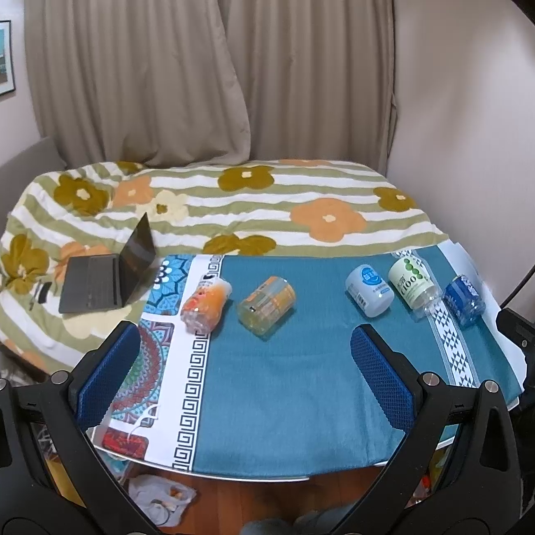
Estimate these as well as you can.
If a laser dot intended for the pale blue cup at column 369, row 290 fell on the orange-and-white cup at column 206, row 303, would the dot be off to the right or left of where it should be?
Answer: left
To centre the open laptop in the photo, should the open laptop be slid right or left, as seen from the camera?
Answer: right
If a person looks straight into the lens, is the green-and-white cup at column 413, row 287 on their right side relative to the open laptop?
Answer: no
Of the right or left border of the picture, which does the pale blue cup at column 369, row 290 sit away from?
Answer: left
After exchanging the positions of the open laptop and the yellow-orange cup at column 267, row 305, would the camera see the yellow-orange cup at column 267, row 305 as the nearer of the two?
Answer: no
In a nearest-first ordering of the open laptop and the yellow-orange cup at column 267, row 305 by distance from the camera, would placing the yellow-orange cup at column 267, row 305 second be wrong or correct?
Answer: wrong
